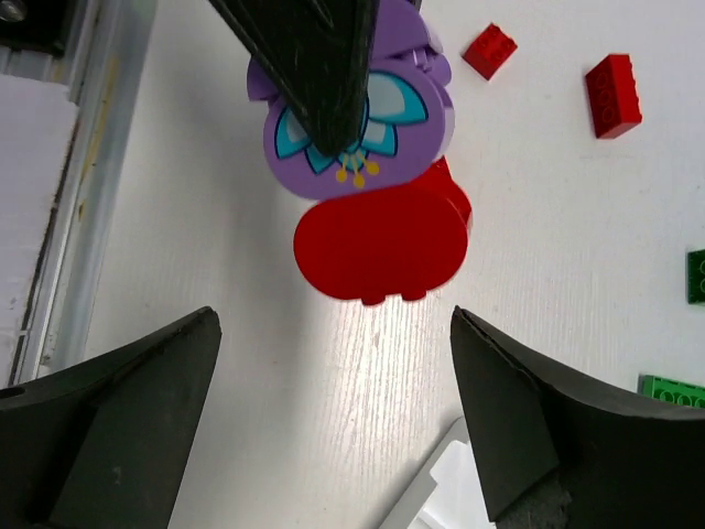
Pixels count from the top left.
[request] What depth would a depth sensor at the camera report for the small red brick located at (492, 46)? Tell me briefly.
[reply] I'd estimate 36.4cm.
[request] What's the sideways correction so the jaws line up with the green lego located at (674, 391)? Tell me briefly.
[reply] Roughly 27.3cm to the right for the green lego located at (674, 391).
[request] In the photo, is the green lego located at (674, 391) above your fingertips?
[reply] No.
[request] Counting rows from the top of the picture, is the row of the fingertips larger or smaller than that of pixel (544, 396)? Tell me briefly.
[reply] The row number is smaller for the fingertips.
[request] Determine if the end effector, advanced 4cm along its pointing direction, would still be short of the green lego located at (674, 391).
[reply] Yes
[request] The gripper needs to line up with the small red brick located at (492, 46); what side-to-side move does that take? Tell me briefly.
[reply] Looks like 12.3cm to the right.
